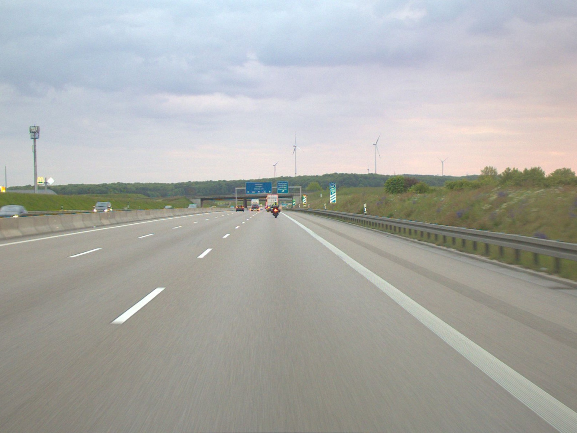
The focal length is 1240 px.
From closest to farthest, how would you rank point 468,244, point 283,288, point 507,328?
point 507,328 < point 283,288 < point 468,244

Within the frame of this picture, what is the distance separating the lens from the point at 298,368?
36.5 feet

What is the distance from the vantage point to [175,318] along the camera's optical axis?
51.4 ft

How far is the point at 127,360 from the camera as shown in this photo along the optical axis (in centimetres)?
1168

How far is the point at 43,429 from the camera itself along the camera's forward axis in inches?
322

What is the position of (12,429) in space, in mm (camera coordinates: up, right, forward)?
(-1408, -1837, 8211)

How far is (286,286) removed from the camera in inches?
853

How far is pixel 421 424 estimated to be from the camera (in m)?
8.44

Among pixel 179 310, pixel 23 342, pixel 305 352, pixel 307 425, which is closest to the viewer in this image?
pixel 307 425

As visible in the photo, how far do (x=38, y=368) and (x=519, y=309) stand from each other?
827cm

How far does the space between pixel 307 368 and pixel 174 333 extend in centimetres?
316

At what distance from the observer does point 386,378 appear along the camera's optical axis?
1060 centimetres

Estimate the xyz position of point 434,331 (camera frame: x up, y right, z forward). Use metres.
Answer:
(-1.33, 1.70, 14.39)

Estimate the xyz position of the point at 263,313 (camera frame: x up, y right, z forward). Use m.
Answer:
(-1.29, -0.33, 16.52)

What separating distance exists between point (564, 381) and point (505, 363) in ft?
3.88

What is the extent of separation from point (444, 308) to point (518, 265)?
10.8m

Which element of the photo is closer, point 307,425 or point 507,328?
point 307,425

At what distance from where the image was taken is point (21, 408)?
29.5 ft

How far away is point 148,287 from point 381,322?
688 cm

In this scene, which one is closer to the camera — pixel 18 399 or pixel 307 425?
pixel 307 425

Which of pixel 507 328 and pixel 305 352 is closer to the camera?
pixel 305 352

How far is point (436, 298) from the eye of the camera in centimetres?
1913

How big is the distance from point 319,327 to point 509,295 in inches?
232
